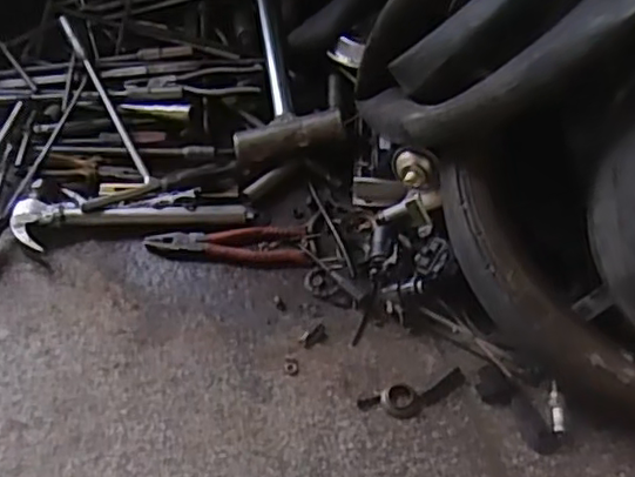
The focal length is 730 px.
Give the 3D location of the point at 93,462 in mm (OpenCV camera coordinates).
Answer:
(-226, 225, 722)

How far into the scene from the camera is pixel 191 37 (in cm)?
110.0

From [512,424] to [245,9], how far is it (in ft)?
2.41

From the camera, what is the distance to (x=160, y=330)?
824mm

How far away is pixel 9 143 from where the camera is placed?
38.37 inches

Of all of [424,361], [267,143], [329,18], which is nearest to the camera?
[424,361]

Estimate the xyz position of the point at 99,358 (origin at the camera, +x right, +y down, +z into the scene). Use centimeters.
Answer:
(-24.3, 13.4, 79.8)

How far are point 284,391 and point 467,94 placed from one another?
14.15 inches

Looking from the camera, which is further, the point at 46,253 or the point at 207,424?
the point at 46,253

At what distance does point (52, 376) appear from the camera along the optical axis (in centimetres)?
78.2

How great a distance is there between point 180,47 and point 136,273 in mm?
378

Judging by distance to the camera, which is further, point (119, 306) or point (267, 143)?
point (267, 143)

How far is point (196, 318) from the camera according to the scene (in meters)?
0.83

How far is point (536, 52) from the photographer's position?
65.1 cm

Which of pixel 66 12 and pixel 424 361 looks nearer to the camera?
pixel 424 361

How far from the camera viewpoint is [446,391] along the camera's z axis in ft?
2.58

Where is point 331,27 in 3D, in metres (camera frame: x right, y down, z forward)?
(0.020, -0.305, 1.053)

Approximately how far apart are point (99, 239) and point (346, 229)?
310 millimetres

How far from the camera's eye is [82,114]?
100.2 cm

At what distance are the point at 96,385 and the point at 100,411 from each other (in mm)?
32

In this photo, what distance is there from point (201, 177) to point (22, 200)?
0.741 ft

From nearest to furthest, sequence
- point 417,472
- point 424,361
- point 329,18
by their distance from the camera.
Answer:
point 417,472 < point 424,361 < point 329,18

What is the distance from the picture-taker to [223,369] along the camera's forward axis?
0.79m
